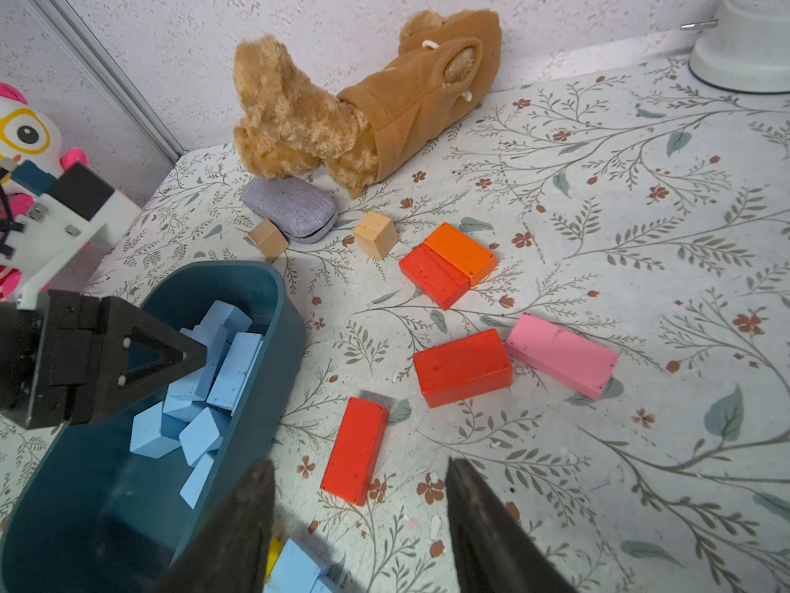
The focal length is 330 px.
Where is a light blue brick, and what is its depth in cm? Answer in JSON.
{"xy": [155, 429], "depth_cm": 27.6}
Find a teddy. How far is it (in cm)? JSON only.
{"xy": [362, 130], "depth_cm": 32.8}
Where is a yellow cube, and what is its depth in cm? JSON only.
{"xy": [375, 233], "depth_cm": 31.5}
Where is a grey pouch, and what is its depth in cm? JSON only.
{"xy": [287, 200], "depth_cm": 37.4}
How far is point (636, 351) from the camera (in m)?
0.22
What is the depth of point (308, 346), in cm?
30.7
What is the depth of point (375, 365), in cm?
27.4
